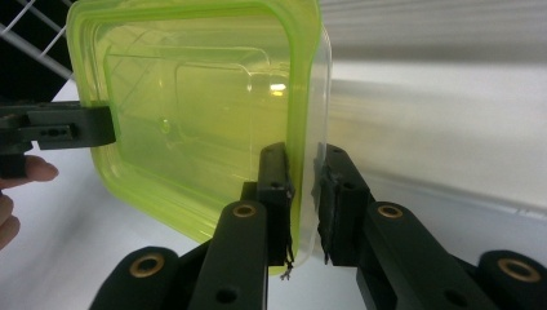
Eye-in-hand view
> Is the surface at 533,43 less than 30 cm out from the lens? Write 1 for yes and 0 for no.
1
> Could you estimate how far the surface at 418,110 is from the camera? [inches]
6.4 in
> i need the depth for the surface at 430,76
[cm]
16.9 cm
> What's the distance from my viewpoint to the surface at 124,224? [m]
0.243 m
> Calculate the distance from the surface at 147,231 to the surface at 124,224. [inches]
1.2 in
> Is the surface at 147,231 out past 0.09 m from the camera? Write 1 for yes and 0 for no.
1
